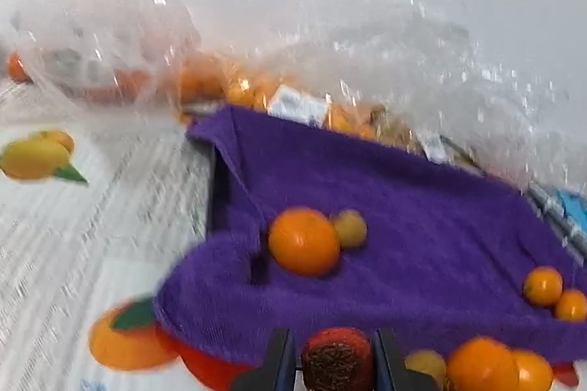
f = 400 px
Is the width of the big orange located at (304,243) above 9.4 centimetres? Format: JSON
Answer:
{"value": false}
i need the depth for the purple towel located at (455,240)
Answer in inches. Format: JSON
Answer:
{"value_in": 13.3}
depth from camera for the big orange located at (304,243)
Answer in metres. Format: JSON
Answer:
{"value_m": 0.216}
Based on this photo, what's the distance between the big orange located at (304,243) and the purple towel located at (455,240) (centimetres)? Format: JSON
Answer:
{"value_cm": 17.2}
